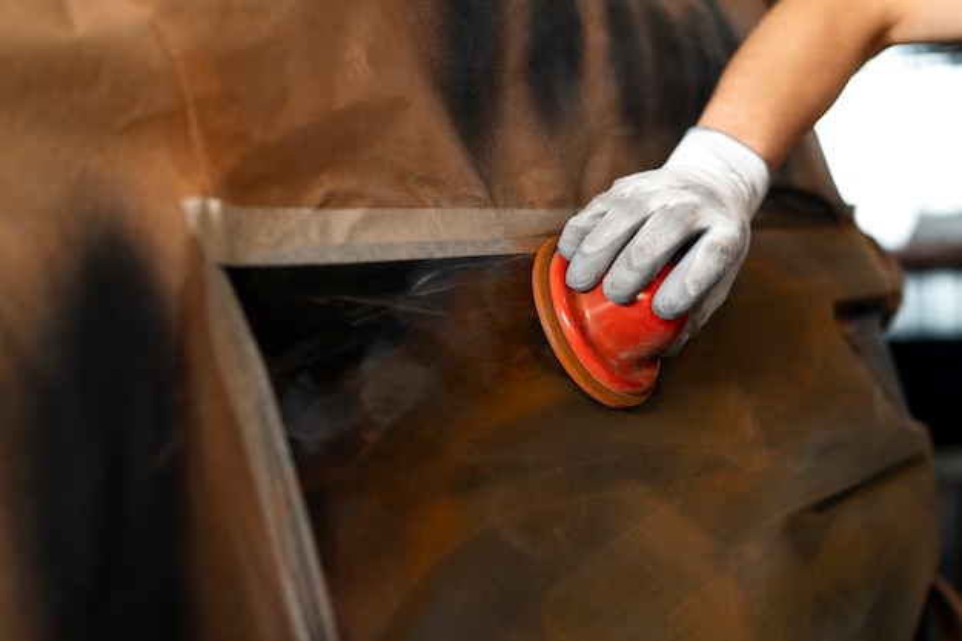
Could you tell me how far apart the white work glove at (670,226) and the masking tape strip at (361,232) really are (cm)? 23.8 cm
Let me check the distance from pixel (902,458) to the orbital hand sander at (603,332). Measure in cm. 45.4 cm
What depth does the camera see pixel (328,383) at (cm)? 104.5 cm
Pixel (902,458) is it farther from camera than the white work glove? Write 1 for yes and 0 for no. 1
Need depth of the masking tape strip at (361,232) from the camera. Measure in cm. 109.8 cm
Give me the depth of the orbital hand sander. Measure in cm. 118.9 cm
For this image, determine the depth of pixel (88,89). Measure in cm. 97.0 cm
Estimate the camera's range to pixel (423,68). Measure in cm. 117.8 cm
